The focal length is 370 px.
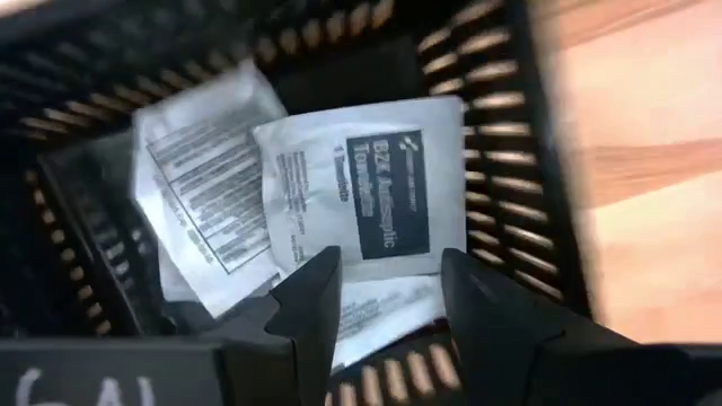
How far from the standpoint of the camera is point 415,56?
4.83 inches

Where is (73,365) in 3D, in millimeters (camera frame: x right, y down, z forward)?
(-27, 15, 34)

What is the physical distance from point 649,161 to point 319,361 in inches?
5.19

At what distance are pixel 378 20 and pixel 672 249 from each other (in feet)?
0.438

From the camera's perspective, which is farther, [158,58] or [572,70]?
[572,70]

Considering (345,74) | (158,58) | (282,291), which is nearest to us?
(282,291)

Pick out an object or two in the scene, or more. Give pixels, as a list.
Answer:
- packets [361, 186]
- black basket [530, 147]

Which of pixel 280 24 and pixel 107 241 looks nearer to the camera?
pixel 280 24

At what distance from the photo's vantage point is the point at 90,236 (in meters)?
0.129

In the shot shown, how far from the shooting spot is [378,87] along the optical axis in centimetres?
12.3

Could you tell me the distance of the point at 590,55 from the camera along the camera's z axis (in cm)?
12.4

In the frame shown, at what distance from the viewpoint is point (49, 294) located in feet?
0.387

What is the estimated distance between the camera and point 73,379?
34 mm

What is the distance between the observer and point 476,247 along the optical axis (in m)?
0.126

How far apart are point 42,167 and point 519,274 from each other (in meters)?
0.161

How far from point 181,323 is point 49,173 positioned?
0.069 meters

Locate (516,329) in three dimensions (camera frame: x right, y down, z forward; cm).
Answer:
(2.8, 2.2, 6.6)

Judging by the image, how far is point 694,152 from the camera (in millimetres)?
128
